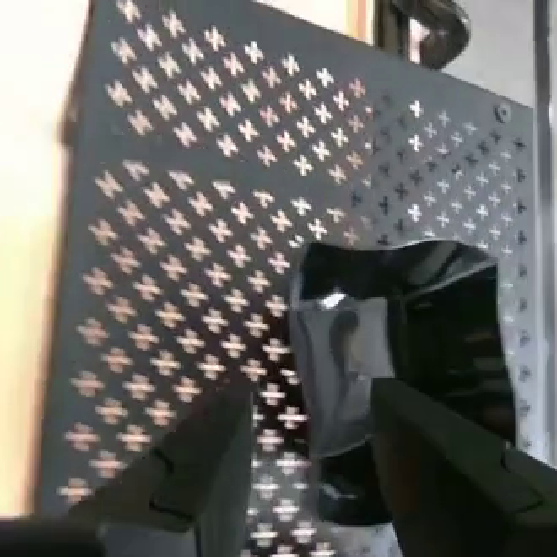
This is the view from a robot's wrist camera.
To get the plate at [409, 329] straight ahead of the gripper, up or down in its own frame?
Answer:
Down.
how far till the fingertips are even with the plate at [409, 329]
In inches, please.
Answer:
4.1 in.
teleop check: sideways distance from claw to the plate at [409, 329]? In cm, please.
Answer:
4.5 cm to the right.
